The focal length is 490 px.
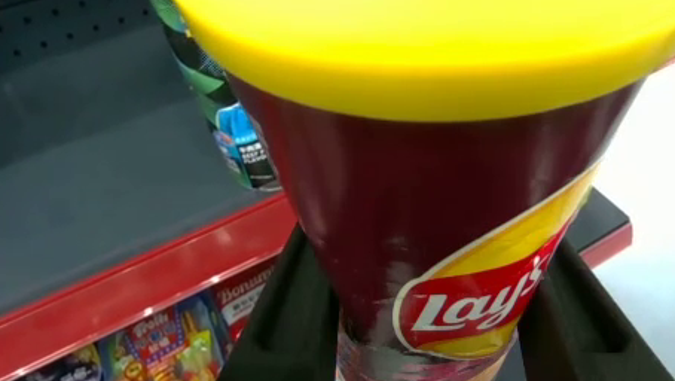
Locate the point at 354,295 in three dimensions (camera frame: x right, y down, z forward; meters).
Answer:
(0.003, 0.017, 0.077)

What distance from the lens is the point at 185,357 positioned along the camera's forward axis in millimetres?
667

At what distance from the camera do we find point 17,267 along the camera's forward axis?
0.329m

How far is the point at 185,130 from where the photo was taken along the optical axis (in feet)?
1.330

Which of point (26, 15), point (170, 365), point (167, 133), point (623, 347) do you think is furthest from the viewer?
point (170, 365)

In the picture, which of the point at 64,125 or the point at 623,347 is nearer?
the point at 623,347

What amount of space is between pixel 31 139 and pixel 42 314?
180mm

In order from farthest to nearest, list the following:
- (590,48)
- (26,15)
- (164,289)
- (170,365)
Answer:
(170,365) > (26,15) > (164,289) > (590,48)

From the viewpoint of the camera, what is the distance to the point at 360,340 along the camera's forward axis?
0.089 m

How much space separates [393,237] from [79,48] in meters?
0.544

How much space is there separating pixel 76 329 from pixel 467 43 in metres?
0.347

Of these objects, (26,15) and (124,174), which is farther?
(26,15)

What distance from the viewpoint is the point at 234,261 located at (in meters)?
0.343

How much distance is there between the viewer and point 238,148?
0.323 metres

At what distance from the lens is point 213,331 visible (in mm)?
695

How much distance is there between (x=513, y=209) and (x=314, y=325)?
0.041 m

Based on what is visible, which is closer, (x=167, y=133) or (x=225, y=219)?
(x=225, y=219)

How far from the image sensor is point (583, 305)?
0.079m

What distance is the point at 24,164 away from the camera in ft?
1.324

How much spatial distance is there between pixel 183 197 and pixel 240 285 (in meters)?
0.429

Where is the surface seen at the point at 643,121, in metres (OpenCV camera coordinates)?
(1.095, -0.251, 1.657)

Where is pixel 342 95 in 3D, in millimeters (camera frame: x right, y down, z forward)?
(0, -8, 43)
